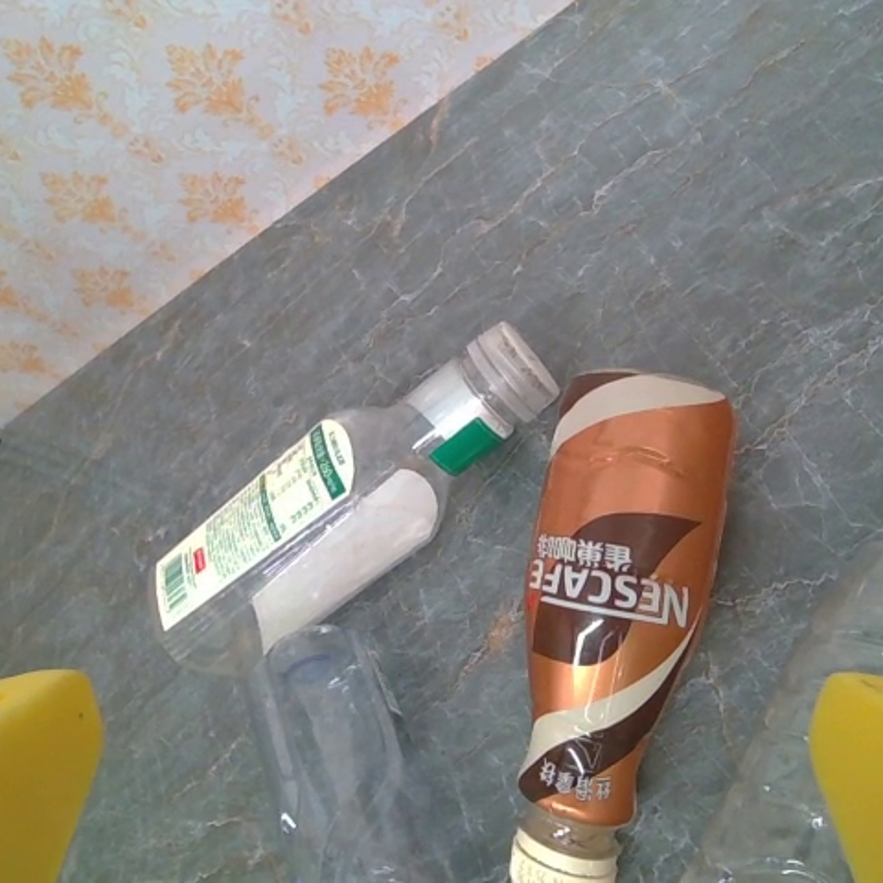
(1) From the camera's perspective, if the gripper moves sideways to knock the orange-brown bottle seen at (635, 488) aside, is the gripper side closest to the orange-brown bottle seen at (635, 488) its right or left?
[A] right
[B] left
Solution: [A]
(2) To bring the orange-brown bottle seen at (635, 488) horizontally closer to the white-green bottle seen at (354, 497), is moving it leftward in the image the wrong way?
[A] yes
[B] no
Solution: [B]
